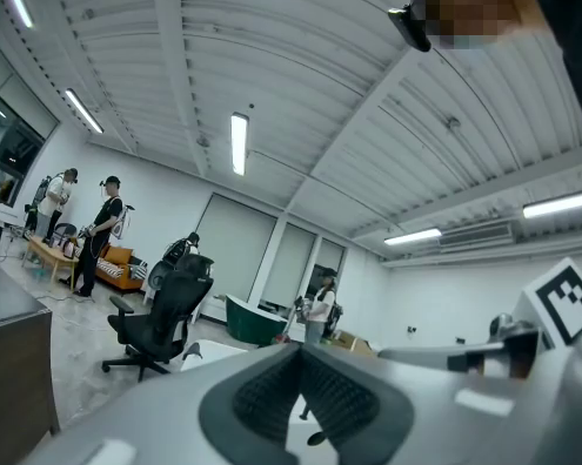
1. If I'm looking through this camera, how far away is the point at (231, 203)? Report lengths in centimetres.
Depth: 380.6 centimetres.
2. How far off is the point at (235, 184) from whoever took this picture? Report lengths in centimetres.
Depth: 360.1 centimetres.
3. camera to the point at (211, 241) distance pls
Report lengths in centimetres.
The point at (211, 241) sits about 350.6 centimetres away.
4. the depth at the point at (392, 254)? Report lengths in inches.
It's about 166.1 inches away.
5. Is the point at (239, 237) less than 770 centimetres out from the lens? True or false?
true
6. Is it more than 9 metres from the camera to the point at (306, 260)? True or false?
false
